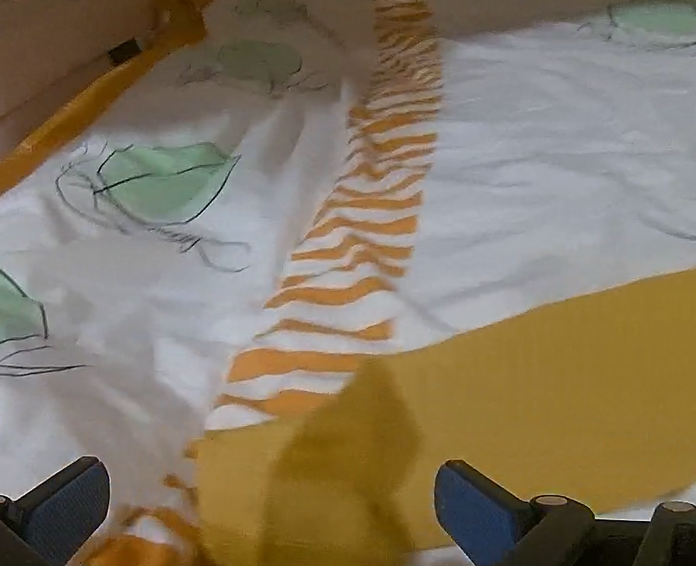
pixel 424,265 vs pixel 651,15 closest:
pixel 424,265
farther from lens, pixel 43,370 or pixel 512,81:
pixel 512,81
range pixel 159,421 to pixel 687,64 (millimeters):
600
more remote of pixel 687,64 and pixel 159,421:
pixel 687,64
